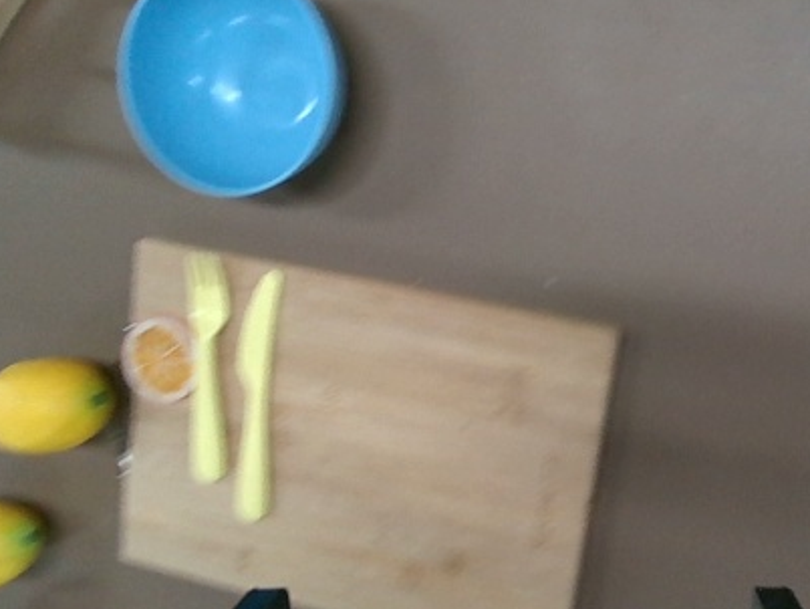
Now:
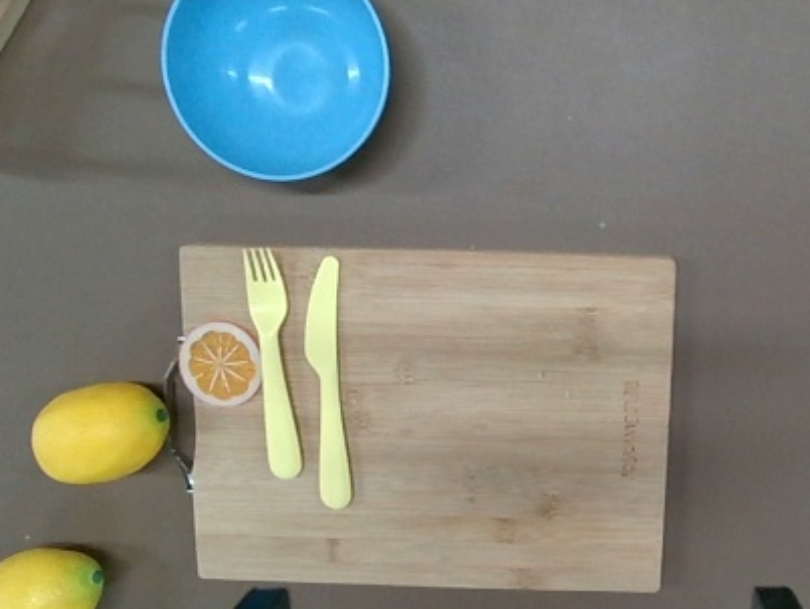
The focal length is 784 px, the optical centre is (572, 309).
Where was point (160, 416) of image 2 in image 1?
[96, 400]
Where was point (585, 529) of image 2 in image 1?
[489, 592]
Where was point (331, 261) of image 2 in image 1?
[274, 276]
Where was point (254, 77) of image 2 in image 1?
[212, 88]
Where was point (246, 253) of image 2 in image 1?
[195, 256]
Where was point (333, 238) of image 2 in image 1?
[280, 254]
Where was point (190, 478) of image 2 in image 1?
[122, 464]
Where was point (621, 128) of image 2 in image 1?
[581, 183]
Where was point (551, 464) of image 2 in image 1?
[462, 520]
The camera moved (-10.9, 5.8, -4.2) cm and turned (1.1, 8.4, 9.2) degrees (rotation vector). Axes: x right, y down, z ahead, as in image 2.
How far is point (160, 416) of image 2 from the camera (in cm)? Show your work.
In image 1: (96, 400)
Lens distortion: small
Without the rotation = (96, 400) rotated by (-1.1, -8.4, -9.2) degrees = (-54, 519)
Parallax in x = -54 - 160 = -214 px
Pixels from centre = -54 - 572 = -626 px
Depth = (focal length * move right - pixels from centre * move ahead) / parallax = (784 * (-10.9) - (-626) * (-4.2)) / (-214) = (-8545.6 - 2629.2) / (-214) = -11174.8 / (-214) = 52.2 cm
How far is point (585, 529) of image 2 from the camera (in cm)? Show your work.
In image 1: (489, 592)
Lens distortion: small
Without the rotation = (489, 592) rotated by (-1.1, -8.4, -9.2) degrees = (419, 635)
Parallax in x = 419 - 585 = -166 px
Pixels from centre = 419 - 572 = -153 px
Depth = (focal length * move right - pixels from centre * move ahead) / parallax = (784 * (-10.9) - (-153) * (-4.2)) / (-166) = (-8545.6 - 642.6) / (-166) = -9188.2 / (-166) = 55.4 cm
